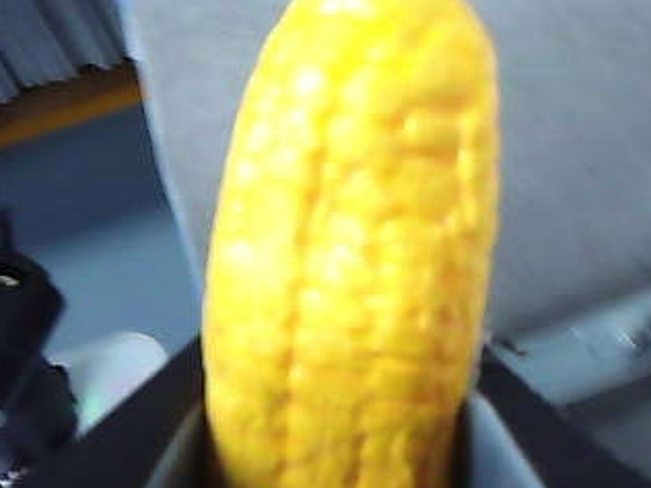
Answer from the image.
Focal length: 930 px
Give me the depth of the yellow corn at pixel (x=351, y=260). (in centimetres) 9.7 cm
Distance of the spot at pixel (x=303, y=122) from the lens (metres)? 0.097 m
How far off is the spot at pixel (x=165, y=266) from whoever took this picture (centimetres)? 151.0 cm
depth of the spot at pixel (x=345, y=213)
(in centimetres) 9.7 cm
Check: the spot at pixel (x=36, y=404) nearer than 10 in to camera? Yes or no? No
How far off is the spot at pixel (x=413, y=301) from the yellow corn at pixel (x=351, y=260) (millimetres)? 8 mm
